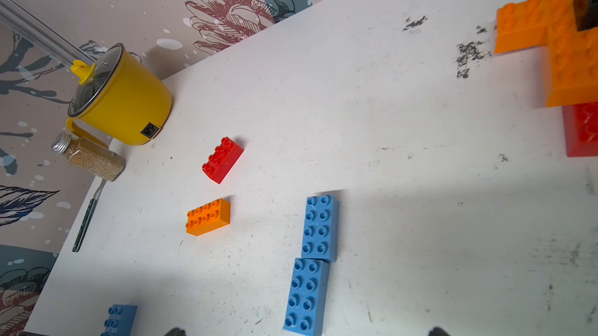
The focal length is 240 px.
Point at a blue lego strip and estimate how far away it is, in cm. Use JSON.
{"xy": [320, 228], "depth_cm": 24.4}
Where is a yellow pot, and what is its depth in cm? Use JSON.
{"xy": [122, 99], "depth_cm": 46.7}
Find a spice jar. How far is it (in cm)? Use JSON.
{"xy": [86, 155], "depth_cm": 50.3}
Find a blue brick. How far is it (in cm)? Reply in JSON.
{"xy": [122, 313], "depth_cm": 34.8}
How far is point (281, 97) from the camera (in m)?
0.39
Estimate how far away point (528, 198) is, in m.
0.19
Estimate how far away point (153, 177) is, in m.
0.48
